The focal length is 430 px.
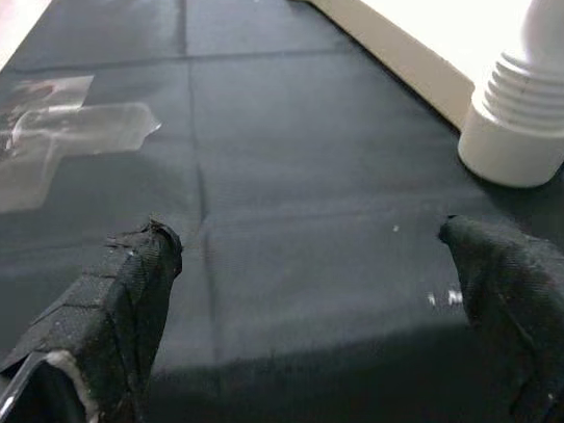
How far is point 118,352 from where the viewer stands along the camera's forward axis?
0.232 ft

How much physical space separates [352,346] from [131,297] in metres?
0.106

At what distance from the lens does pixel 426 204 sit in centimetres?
21.3

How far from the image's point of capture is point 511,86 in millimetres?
194

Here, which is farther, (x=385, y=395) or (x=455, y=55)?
(x=455, y=55)

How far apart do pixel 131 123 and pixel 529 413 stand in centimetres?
25.6

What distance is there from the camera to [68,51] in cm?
34.9

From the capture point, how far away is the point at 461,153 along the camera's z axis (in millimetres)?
237

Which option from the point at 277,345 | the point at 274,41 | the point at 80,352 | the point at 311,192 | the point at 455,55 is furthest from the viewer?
the point at 274,41

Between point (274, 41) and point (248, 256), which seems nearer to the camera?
point (248, 256)

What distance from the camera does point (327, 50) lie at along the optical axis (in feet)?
1.159

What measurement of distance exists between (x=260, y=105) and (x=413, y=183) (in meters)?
0.119

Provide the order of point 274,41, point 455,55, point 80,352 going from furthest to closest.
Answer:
point 274,41, point 455,55, point 80,352

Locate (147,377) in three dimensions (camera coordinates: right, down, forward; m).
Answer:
(-0.026, 0.033, 0.083)

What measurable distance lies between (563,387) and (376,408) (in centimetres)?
11.2

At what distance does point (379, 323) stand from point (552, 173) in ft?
0.417

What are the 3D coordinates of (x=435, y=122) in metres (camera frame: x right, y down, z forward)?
(0.100, -0.058, 0.272)

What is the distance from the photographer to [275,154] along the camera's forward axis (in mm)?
245

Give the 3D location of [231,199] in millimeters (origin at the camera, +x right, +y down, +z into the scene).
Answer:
(-26, -6, 216)

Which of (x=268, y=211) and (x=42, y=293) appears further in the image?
(x=268, y=211)

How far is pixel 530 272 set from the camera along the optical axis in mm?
72

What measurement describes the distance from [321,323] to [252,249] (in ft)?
0.153

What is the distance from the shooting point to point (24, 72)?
0.319 m
